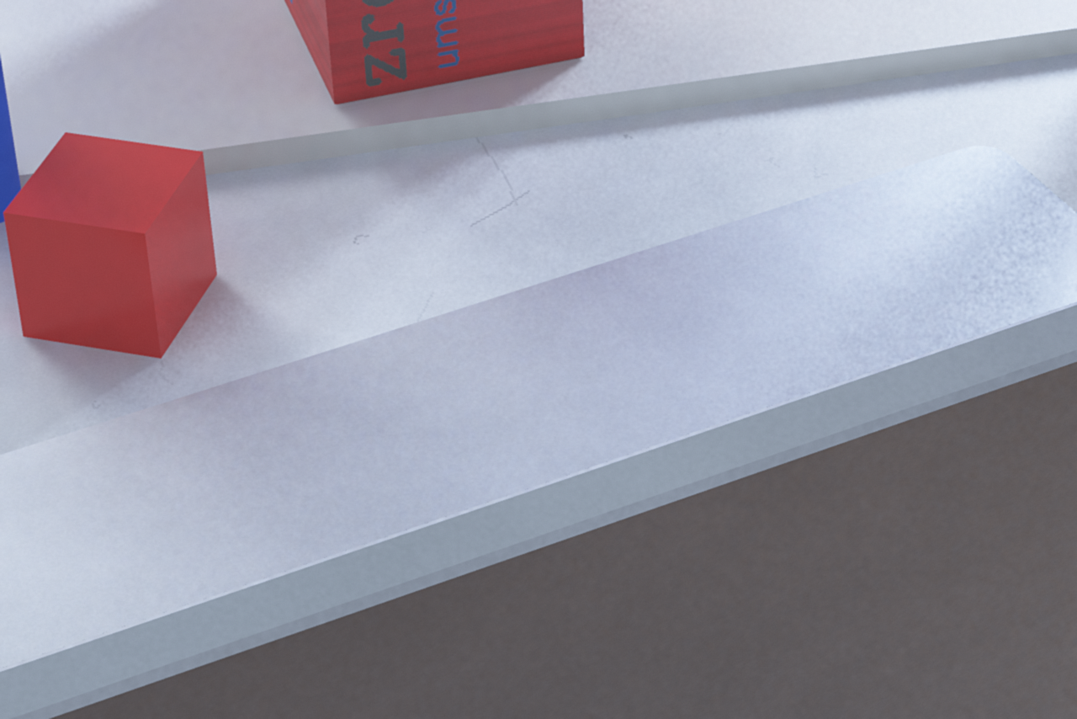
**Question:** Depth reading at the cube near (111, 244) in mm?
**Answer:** 775

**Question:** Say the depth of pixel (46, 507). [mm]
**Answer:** 729

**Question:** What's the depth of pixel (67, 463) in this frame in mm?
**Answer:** 741

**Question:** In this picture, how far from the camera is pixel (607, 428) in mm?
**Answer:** 743

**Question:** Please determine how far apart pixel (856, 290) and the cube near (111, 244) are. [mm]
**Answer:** 170

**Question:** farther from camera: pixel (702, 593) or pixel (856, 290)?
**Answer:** pixel (856, 290)

